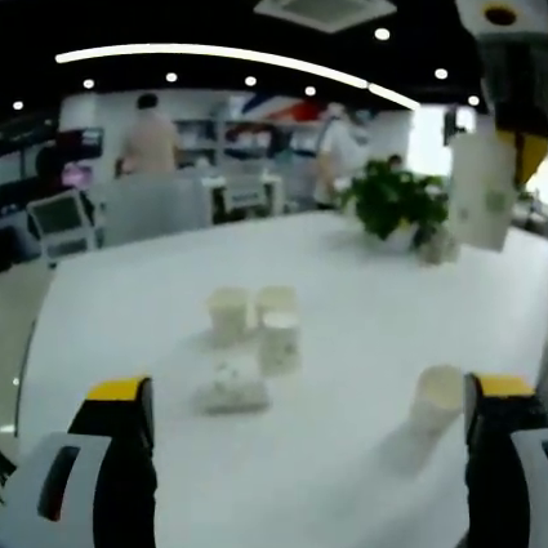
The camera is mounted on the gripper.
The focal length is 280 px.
If the white paper cup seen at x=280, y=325 is going to bump into the green plant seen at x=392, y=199 by moving sideways, it has to move which way in the picture, right or left?
Right
Suppose you skip the green plant except when it is farther from the camera than the white paper cup. Do you skip the green plant?
No
Would the white paper cup have a bigger row number than the green plant in an image array where row 0 is the top?
Yes
To grab the white paper cup from the side while staying clear of the green plant, approach from its left or right side, camera's view?
Left
